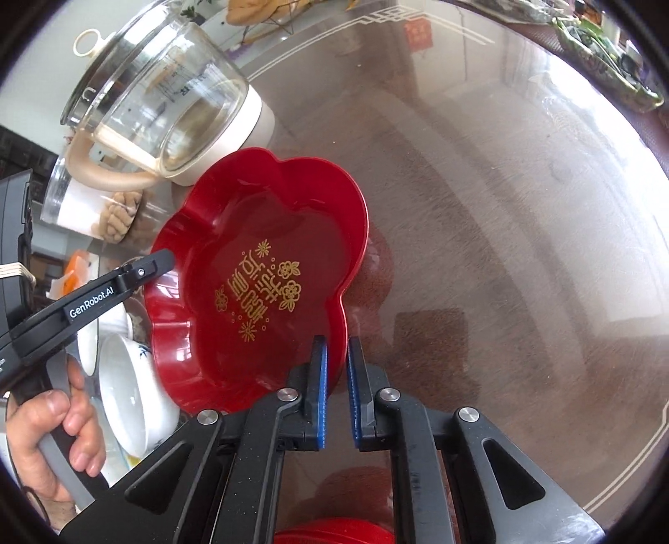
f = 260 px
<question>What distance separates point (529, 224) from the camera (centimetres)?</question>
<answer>~12.1 cm</answer>
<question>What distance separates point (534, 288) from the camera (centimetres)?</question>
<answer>~11.5 cm</answer>
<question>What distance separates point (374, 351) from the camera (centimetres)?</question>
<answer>~14.3 cm</answer>
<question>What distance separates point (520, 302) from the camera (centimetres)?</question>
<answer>~11.7 cm</answer>
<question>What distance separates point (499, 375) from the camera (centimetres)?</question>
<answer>~11.3 cm</answer>
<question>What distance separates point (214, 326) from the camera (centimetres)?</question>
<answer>~17.4 cm</answer>
